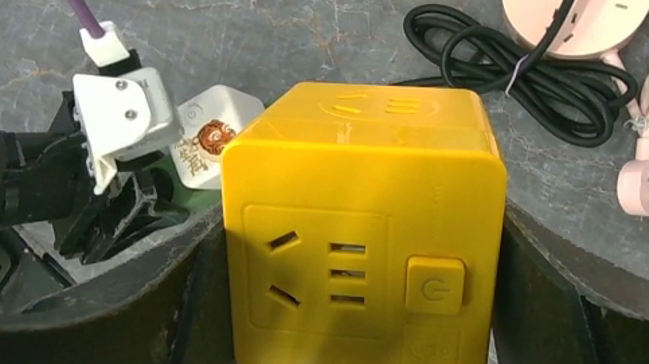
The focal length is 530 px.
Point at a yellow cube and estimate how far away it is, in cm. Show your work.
Pixel: (366, 190)
Opposite edges: (224, 221), (499, 245)
Size in pixels = sqrt((499 - 224)^2 + (245 - 221)^2) = 276 px
Physical size: about 5.8 cm
Distance = focal length * physical size / size in pixels = 530 * 5.8 / 276 = 11.1 cm
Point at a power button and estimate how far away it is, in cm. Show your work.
Pixel: (434, 280)
Opposite edges: (408, 284), (463, 287)
Size in pixels = sqrt((463 - 408)^2 + (287 - 284)^2) = 55 px
Physical size: about 1.1 cm
Distance = focal length * physical size / size in pixels = 530 * 1.1 / 55 = 10.6 cm
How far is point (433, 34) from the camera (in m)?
0.413
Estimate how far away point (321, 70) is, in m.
0.435
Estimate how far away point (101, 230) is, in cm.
34.3
